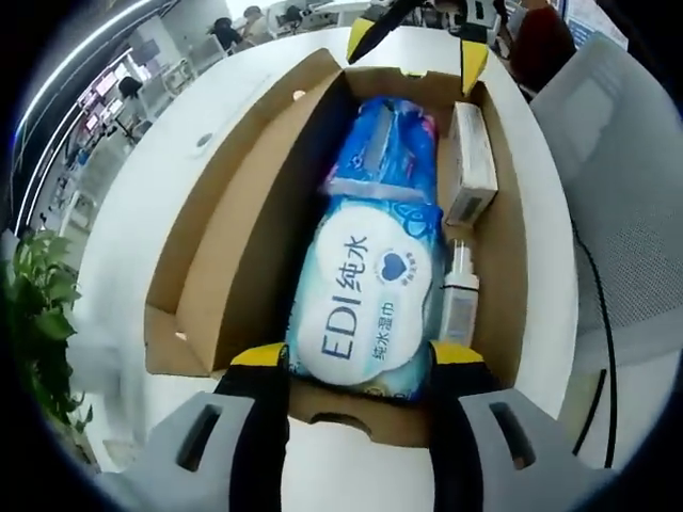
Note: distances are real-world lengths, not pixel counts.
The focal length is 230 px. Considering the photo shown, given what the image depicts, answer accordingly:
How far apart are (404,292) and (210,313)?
0.119 meters

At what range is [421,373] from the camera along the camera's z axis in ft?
0.385

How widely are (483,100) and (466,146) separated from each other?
7.5 cm

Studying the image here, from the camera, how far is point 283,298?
0.157 m

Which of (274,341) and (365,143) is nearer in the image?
(274,341)

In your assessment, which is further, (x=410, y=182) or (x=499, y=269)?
(x=410, y=182)

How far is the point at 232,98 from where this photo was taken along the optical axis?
393 mm

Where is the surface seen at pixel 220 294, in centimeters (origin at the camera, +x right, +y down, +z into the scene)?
(-7.8, 2.8, 11.7)

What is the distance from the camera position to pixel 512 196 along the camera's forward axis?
0.118 m

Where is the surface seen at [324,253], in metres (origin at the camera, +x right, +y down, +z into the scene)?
(-0.017, 0.003, 0.141)

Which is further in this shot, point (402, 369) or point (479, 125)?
point (479, 125)

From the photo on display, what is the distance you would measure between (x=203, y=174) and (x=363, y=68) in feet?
0.714

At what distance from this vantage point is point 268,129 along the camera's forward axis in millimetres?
267

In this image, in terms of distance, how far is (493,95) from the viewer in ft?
0.906

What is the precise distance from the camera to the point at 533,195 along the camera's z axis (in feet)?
0.653

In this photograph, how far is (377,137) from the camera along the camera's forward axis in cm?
18.6

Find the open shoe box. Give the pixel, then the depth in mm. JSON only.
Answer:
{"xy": [229, 229], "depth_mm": 156}

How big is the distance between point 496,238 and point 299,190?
14.8 cm
